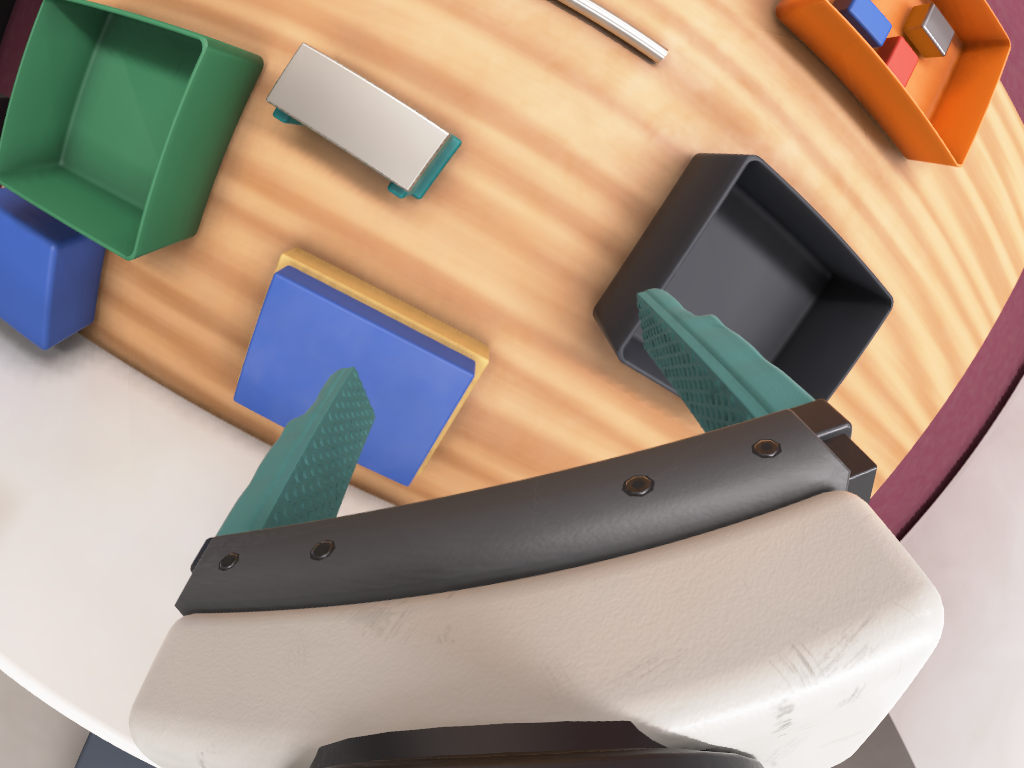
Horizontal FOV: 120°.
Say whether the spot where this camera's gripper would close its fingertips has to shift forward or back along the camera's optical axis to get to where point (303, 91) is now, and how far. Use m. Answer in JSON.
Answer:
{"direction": "forward", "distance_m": 0.087}

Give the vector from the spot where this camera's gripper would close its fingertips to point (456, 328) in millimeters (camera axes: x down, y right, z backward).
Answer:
(-39, -45, -248)

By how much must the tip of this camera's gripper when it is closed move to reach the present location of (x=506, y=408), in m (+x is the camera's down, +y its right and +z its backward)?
(0.034, -0.001, -0.286)

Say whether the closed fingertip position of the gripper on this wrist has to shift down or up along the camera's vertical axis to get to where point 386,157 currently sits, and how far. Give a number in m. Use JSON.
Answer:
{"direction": "up", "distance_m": 0.143}

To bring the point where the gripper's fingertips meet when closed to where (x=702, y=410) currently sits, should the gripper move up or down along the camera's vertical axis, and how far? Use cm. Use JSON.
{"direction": "down", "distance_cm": 1.8}

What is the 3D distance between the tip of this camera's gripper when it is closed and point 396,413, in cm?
23.2

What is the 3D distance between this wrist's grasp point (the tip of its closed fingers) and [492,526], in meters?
0.12

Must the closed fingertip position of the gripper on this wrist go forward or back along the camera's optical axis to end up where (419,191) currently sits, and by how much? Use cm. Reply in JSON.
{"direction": "forward", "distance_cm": 18.3}

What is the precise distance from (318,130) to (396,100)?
5.8 centimetres

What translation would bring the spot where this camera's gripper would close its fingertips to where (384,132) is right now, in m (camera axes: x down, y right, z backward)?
(-0.158, -0.081, -0.105)

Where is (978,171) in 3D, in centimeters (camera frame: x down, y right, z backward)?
(-25.8, 56.7, -35.7)

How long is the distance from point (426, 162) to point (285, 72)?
4.93 inches

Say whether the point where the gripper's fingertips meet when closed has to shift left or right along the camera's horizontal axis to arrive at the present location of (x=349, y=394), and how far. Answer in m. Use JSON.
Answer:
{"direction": "left", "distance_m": 0.055}

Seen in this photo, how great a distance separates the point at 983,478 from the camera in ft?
4.36

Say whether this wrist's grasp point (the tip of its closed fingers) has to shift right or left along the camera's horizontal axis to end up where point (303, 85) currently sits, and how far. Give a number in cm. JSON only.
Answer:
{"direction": "left", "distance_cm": 13.8}

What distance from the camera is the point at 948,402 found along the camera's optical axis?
136.6 centimetres

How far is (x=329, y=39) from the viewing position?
315 millimetres

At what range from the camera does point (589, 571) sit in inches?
2.19

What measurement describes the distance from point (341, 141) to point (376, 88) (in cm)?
4.4

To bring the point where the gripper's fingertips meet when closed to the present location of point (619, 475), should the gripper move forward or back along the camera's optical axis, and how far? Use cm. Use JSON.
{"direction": "back", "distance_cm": 11.4}
